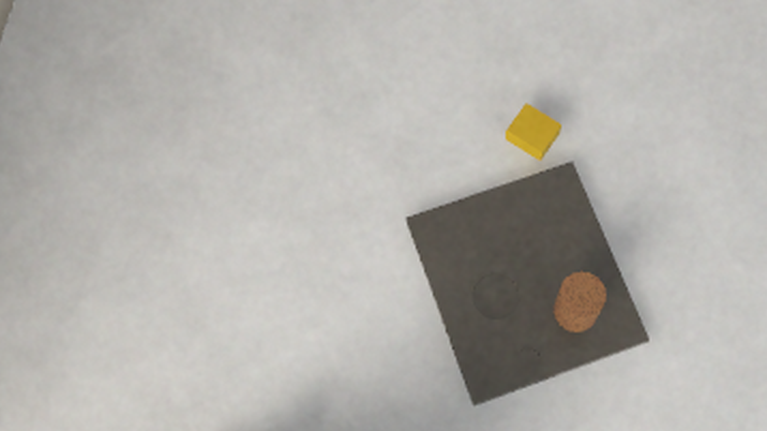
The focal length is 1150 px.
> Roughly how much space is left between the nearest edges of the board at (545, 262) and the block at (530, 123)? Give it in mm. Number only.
12
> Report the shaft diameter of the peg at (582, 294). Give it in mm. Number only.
36
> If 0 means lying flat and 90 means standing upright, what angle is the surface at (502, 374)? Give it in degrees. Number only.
1
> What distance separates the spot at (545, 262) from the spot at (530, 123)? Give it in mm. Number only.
123
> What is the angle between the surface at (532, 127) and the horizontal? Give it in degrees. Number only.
1
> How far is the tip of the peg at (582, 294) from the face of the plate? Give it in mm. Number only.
50
